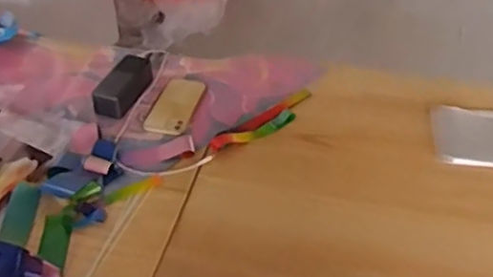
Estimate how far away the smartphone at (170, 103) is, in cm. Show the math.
Edge pixels: (190, 79), (160, 134)
Real size across the line of sight ≈ 11.8 cm
Size in pixels = √((190 − 160)² + (134 − 79)²) = 63 px
Focal length ≈ 610 px
Depth = focal length × real size / size in pixels = 610 × 11.8 / 63 = 114.3 cm
